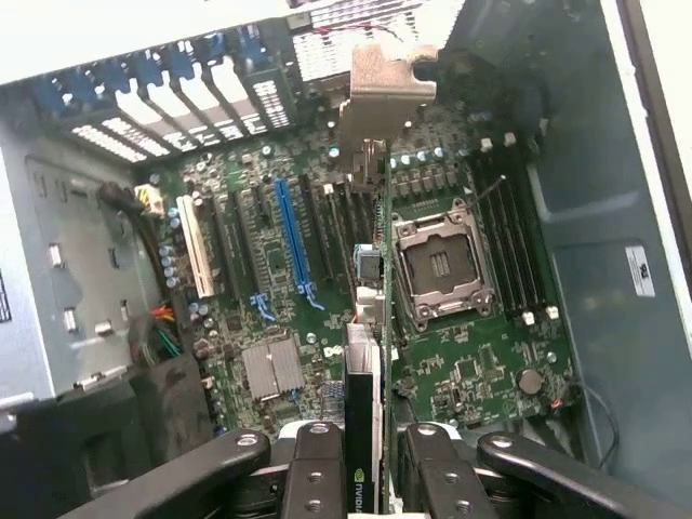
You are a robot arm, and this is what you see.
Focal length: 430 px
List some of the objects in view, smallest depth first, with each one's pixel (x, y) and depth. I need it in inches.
computer case: [611, 193], 10.3 in
green motherboard: [281, 227], 14.3 in

